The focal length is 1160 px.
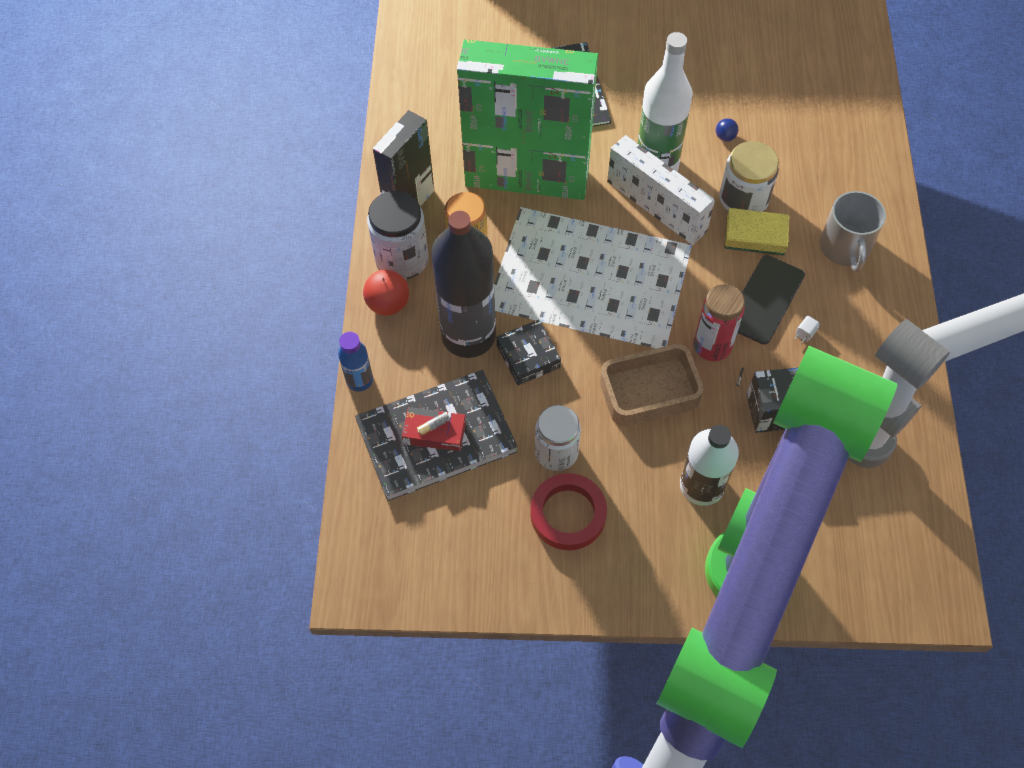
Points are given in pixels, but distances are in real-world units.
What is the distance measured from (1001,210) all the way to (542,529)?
1722mm

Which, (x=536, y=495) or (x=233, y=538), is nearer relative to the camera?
(x=536, y=495)

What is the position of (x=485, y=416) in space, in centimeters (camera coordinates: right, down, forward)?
(-4.0, 5.0, 177.2)

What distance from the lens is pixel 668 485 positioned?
173.8 centimetres

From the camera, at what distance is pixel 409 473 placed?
172.9cm

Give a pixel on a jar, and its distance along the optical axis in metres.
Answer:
(557, 438), 1.663 metres

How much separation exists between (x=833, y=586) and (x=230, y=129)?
1.972 m

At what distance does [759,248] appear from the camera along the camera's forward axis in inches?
75.54

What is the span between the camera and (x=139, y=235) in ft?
9.160

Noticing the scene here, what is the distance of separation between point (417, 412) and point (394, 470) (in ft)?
0.307

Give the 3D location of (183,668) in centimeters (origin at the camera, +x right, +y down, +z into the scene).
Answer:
(-65.2, 56.5, 230.5)

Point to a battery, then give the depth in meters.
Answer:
(433, 424), 1.722 meters

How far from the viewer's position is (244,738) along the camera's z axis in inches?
88.25

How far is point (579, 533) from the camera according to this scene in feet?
5.505

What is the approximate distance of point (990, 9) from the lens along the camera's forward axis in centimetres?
311.4

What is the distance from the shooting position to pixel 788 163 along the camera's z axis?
201.7 cm

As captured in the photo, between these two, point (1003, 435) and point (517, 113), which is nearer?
point (517, 113)

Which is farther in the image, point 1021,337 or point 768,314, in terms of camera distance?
point 1021,337

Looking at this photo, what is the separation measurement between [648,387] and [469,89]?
1.758 feet
